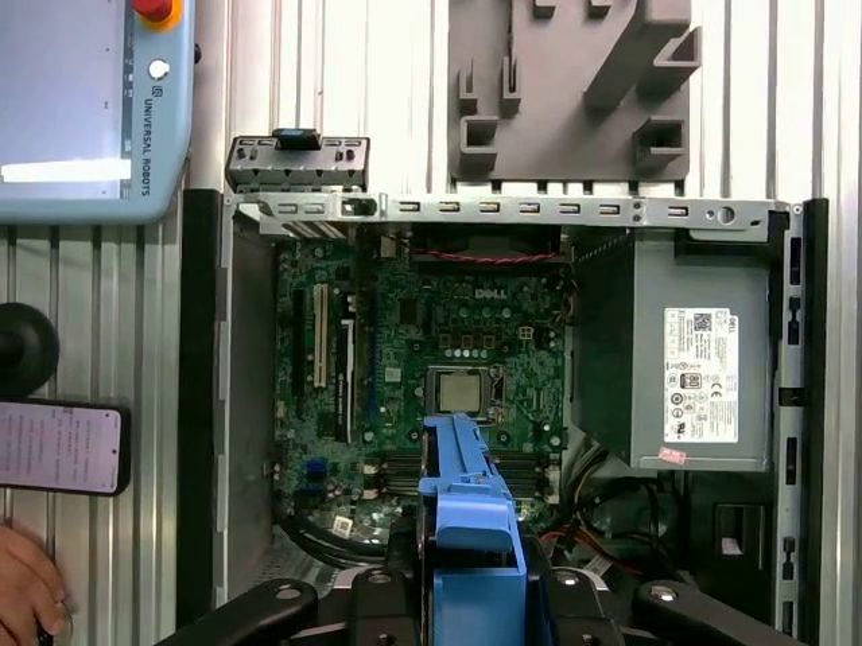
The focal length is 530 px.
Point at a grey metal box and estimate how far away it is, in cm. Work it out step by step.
Location: (701, 365)
Edge pixels: (671, 466), (677, 251)
Size in pixels = √((677 − 671)² + (466 − 251)²) = 215 px
True size ≈ 12.4 cm
Distance from the camera = focal length × true size ÷ size in pixels = 530 × 12.4 ÷ 215 = 30.6 cm
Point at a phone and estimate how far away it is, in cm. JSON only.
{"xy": [61, 448], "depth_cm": 46.2}
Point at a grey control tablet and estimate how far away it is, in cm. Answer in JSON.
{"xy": [88, 109], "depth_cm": 43.7}
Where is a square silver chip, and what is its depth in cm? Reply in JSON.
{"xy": [458, 390], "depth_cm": 44.4}
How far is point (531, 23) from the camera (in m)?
0.45
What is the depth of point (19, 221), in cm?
44.8
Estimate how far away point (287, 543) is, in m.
0.46
